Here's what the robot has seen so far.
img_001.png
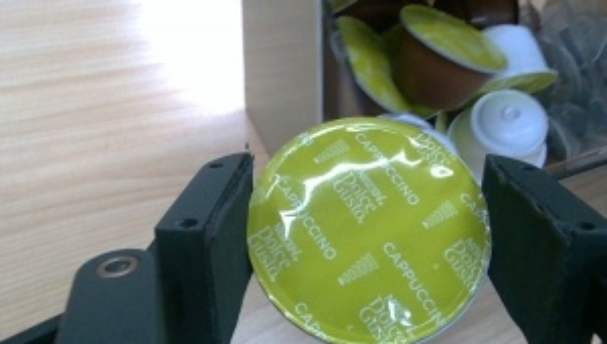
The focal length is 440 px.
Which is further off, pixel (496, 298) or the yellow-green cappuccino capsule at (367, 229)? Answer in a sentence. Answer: I think pixel (496, 298).
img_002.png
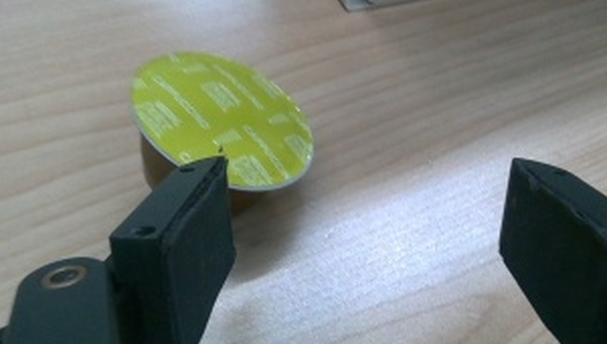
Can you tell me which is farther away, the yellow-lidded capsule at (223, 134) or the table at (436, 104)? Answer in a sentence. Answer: The table, it's more distant.
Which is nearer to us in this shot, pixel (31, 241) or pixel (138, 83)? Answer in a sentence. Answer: The closer one is pixel (138, 83).
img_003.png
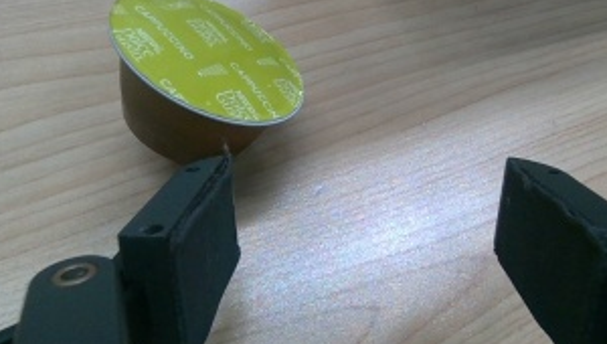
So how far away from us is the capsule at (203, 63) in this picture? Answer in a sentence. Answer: The camera is 11.4cm from the capsule at (203, 63).
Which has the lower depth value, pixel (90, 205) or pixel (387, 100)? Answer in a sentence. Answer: Pixel (90, 205) is in front.
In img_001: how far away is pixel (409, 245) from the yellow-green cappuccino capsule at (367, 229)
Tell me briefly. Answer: Just about 0.9cm.
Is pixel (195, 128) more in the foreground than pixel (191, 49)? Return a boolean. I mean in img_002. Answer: true
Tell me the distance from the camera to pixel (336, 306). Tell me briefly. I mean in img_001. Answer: Approximately 8.2cm.
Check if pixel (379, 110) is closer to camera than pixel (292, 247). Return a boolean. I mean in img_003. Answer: false
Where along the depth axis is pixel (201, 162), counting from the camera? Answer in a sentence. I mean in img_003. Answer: It's about 10.1cm away.
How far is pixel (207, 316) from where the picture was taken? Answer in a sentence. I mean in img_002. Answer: It's about 8.6cm away.
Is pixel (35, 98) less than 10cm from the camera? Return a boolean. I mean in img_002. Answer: false
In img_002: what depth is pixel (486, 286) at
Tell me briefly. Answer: Roughly 13.7cm from the viewpoint.
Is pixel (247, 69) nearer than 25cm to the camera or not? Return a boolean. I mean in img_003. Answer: true
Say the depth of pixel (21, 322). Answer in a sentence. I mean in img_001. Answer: The camera is 19.8cm from pixel (21, 322).
